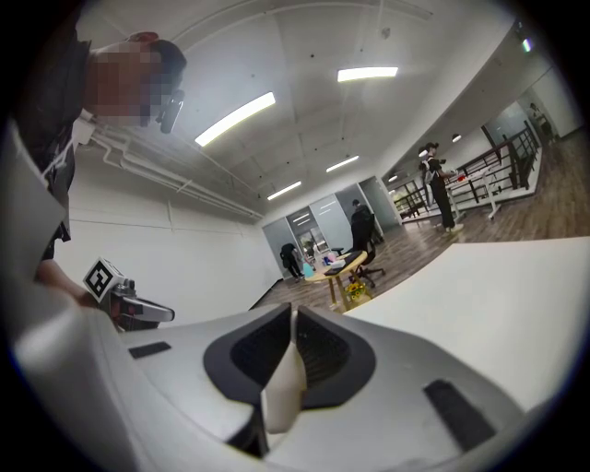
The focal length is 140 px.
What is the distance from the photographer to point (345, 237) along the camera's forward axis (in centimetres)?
512.7

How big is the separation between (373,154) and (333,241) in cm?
381.4

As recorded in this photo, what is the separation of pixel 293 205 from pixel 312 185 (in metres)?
1.094

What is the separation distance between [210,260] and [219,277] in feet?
1.404

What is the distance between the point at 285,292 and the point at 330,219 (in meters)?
3.140

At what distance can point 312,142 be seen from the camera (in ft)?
12.598

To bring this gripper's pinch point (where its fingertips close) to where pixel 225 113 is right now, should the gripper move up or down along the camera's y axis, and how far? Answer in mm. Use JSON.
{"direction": "up", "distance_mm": 2263}

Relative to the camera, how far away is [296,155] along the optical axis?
4166 millimetres

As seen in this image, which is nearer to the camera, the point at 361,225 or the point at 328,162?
the point at 361,225

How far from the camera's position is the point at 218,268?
2824 mm

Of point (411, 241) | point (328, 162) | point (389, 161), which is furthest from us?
point (328, 162)

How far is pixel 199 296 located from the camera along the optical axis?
205.2cm

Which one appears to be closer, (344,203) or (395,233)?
(395,233)

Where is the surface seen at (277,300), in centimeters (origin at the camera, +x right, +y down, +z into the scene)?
(-39.1, 163.8, 324.6)

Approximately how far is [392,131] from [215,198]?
5296 millimetres

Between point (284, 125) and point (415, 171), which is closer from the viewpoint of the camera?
point (284, 125)

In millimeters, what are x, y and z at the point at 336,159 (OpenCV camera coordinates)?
(1679, -2951, 4998)

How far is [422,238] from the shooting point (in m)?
2.379

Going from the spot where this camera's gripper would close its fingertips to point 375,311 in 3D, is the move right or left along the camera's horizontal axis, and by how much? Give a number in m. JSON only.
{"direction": "right", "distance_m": 0.226}

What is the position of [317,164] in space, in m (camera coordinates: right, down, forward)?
(0.943, -2.755, 5.100)

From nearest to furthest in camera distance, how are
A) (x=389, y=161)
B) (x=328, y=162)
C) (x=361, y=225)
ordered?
(x=361, y=225) < (x=389, y=161) < (x=328, y=162)

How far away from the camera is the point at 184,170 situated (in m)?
2.549

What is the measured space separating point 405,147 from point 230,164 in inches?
195.40

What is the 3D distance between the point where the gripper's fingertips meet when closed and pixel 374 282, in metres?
2.314

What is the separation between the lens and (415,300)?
10.17 inches

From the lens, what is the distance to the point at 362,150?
15.983 ft

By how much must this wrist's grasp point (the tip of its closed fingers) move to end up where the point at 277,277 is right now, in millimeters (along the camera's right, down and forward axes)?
(-614, 1638, 5212)
